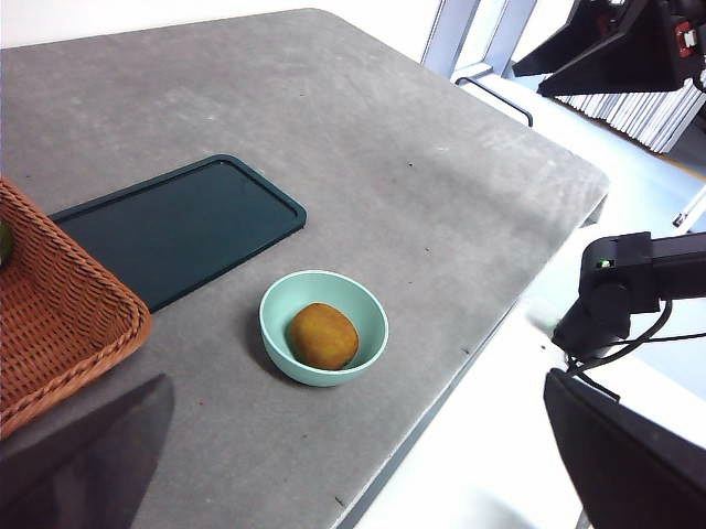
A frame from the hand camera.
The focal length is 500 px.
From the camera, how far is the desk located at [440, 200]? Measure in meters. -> 0.752
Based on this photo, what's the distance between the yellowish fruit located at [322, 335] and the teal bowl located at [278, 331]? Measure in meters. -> 0.053
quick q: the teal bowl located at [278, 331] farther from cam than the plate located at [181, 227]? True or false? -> False.
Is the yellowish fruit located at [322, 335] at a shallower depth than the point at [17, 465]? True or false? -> False.
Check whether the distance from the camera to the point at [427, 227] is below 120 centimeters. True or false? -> True.
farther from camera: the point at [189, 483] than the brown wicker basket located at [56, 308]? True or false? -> False.
